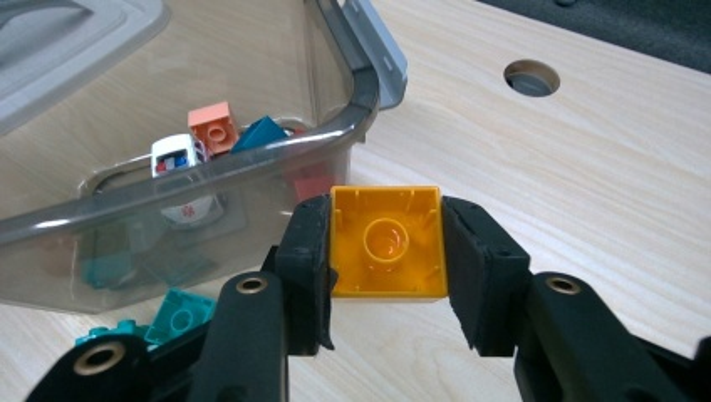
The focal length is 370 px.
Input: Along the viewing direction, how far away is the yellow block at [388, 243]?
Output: 95 mm
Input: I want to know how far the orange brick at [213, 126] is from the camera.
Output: 280 mm
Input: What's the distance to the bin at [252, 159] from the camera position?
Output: 136 mm
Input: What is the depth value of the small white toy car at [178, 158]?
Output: 249 mm
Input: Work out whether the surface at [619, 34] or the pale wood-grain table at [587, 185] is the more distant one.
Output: the surface at [619, 34]
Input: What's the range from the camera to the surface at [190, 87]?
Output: 342 mm
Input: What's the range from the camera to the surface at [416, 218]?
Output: 98 mm
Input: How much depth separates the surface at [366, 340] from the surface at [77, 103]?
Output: 117 mm
